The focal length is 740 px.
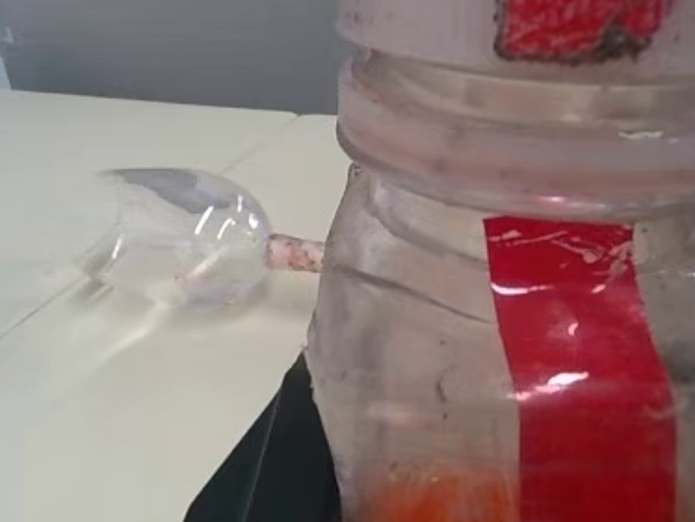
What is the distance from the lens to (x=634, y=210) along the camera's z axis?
0.06m

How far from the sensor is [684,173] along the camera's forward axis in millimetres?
57

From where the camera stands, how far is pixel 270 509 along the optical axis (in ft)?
0.21

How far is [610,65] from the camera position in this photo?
0.06 m

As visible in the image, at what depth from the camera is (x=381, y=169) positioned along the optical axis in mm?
63

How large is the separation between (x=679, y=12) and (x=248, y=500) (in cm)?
5.4

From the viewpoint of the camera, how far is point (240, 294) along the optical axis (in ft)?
1.25

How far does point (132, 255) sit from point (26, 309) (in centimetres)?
6.6

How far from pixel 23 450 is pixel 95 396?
36 millimetres

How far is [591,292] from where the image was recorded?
5.8cm

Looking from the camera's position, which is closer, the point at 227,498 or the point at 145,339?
the point at 227,498

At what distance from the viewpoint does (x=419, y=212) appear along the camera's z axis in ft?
0.20

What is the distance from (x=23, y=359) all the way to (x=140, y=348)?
53mm

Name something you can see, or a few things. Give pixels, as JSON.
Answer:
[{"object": "wine glass", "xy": [192, 233]}]

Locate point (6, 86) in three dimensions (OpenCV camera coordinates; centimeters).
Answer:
(-38.8, -20.1, 90.5)

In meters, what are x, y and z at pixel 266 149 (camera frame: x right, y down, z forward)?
(-0.062, -0.088, 0.599)

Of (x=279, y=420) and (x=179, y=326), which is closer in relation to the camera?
(x=279, y=420)

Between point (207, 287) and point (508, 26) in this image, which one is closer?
point (508, 26)
